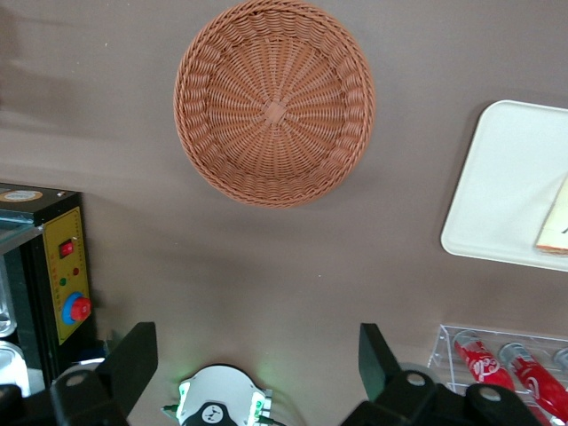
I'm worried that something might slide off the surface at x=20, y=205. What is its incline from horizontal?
89°
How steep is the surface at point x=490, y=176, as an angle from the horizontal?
0°
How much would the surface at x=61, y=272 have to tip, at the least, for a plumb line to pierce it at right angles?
89°
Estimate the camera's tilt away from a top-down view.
20°
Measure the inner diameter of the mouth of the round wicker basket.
275 millimetres
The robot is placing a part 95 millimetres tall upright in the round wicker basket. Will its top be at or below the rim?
No
